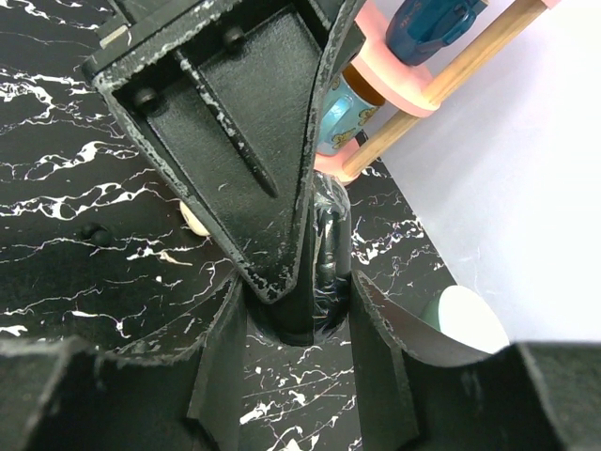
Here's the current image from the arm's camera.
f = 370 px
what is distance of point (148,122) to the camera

It's 11.1 cm away.

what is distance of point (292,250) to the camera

It's 12.6 cm away.

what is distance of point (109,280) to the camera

It's 33.6 cm away.

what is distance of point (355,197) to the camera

It's 62.4 cm away.

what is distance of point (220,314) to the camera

It's 9.7 cm away.

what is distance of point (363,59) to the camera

It's 42.9 cm away.

